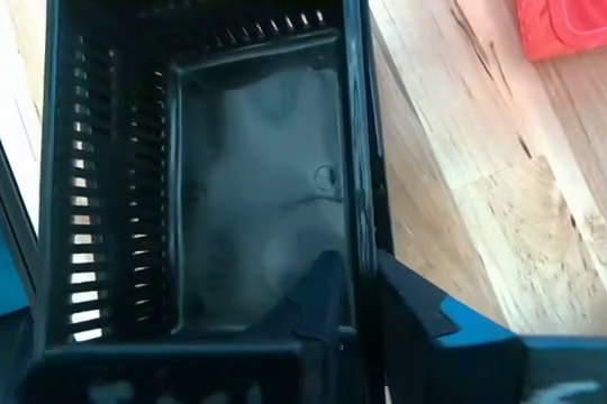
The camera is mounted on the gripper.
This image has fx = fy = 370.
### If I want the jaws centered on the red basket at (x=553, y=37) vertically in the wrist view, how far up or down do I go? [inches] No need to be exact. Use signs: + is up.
3

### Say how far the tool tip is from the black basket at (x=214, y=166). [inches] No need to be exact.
4

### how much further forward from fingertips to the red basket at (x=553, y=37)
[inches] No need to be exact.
3

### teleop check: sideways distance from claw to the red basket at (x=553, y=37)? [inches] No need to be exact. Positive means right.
3

